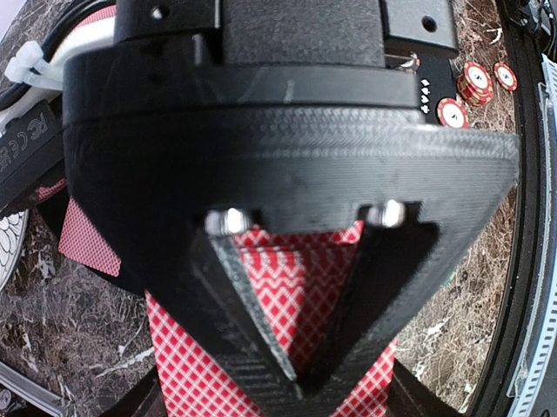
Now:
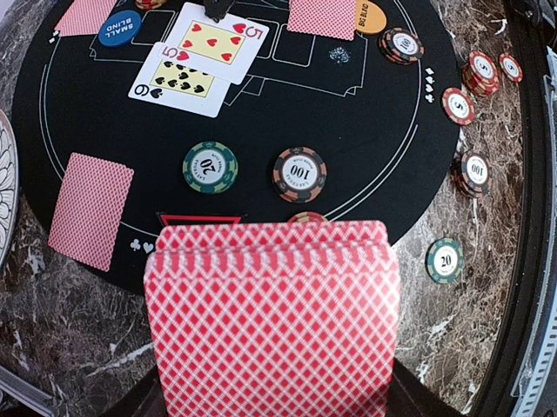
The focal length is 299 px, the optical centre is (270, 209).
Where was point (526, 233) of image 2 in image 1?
[519, 238]
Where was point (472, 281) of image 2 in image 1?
[466, 284]
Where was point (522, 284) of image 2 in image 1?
[516, 287]
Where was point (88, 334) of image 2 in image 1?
[97, 336]
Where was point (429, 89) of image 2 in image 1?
[425, 100]
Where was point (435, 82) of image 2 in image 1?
[431, 92]
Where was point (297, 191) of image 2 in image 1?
hidden
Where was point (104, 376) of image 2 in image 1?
[112, 377]
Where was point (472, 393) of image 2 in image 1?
[468, 393]
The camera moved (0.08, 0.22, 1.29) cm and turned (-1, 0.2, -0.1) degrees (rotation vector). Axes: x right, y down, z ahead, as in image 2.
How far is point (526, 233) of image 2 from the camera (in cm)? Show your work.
Match in image 1: (519, 238)
Lens distortion: too large to triangulate
Depth by eye ≈ 23.3 cm
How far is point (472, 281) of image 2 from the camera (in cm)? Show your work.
Match in image 1: (466, 284)
Lens distortion: too large to triangulate
Depth by eye ≈ 22.8 cm
